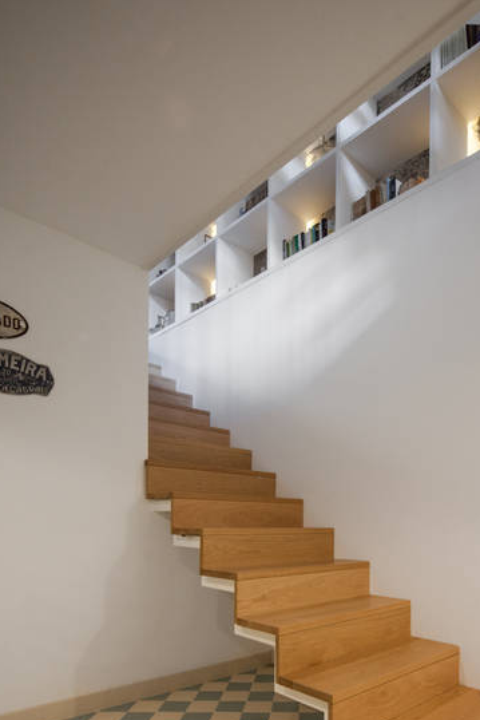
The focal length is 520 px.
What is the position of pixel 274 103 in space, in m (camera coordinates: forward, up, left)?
(1.97, 0.93, -0.13)

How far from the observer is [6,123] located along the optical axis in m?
2.01

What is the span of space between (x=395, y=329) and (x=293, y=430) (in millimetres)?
994

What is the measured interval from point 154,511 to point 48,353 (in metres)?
1.01

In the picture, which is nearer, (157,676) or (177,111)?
(177,111)

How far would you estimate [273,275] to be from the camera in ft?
12.8

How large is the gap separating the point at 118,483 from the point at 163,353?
8.06ft

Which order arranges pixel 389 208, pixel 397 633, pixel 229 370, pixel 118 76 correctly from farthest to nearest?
pixel 229 370 → pixel 389 208 → pixel 397 633 → pixel 118 76

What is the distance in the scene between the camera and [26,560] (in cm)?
234

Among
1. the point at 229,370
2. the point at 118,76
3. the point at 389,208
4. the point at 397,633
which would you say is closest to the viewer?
the point at 118,76

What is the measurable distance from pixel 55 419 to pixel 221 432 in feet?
5.22

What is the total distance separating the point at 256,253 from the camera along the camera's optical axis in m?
4.82

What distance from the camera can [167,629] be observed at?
109 inches

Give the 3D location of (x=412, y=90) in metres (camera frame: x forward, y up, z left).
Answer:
(3.38, 1.68, -1.08)

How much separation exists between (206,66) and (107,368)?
1.56 m

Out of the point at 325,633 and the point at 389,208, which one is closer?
the point at 325,633

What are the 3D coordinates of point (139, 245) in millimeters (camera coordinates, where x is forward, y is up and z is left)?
(2891, 617, 546)

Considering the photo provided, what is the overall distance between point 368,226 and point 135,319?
59.0 inches

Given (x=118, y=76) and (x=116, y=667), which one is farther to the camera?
(x=116, y=667)

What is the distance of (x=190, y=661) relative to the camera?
2834mm

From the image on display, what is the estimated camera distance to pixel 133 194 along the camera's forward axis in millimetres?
2465

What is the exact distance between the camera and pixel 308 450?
3.34 meters

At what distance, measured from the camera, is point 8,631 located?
87.9 inches
